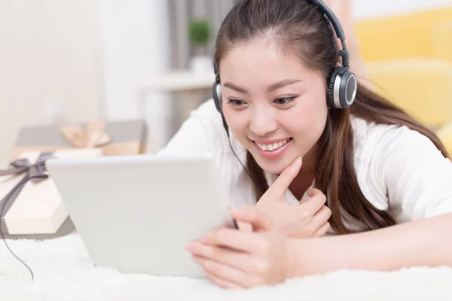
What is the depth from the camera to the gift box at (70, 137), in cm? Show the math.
Edges: (15, 143), (146, 136)
Actual size across the view ≈ 35.0 cm
Apparent size = √((146 − 15)² + (143 − 136)²) = 131 px
Focal length ≈ 470 px
Distance = focal length × actual size ÷ apparent size = 470 × 35.0 ÷ 131 = 125.6 cm
